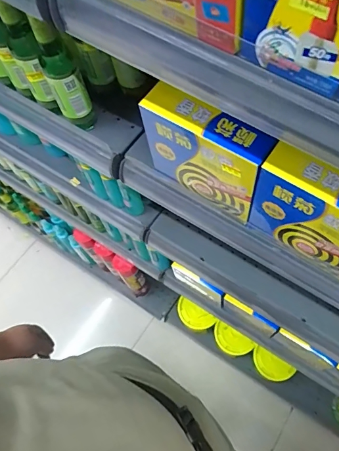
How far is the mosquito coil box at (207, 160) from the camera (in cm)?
39.2
